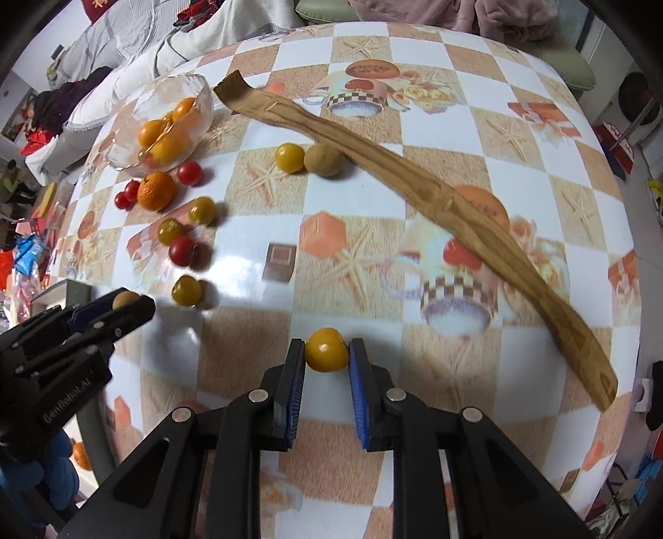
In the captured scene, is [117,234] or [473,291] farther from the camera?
[117,234]

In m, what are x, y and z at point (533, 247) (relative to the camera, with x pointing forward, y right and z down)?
(0.132, 0.144, -0.024)

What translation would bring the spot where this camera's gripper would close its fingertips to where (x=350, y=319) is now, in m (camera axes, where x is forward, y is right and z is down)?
(0.017, 0.013, -0.016)

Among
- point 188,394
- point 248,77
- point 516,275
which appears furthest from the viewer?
point 248,77

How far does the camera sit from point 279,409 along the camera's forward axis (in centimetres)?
6.9

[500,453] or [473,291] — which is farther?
[473,291]

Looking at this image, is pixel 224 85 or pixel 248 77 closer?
pixel 224 85

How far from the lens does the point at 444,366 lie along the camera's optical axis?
0.132 m

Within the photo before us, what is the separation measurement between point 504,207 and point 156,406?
0.307 metres

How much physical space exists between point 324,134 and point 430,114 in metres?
0.093

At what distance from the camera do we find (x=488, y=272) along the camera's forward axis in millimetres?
136

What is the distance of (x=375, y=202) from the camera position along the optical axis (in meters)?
0.157

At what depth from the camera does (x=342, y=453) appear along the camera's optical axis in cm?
13.1

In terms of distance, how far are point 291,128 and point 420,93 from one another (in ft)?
0.395

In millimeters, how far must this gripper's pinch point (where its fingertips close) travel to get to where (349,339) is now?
21

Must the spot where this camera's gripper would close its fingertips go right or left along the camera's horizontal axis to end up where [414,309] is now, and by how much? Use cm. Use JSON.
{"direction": "right", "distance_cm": 5.1}

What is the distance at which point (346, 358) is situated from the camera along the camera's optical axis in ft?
0.375

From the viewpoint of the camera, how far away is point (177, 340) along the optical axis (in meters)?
0.164

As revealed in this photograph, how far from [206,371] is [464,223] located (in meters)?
0.195

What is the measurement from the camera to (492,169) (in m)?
0.147

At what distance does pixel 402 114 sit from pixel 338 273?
143 millimetres

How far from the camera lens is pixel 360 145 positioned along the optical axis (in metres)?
0.158

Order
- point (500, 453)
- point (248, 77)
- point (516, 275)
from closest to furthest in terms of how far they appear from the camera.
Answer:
point (500, 453) → point (516, 275) → point (248, 77)

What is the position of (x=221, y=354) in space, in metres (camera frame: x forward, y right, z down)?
(0.156, -0.069, 0.048)

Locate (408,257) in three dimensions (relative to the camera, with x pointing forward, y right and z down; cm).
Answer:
(14.7, 5.0, -1.5)

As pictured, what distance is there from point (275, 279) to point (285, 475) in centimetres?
13.3

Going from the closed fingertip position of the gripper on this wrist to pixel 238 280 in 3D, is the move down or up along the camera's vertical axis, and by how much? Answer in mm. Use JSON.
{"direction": "up", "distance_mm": 38}
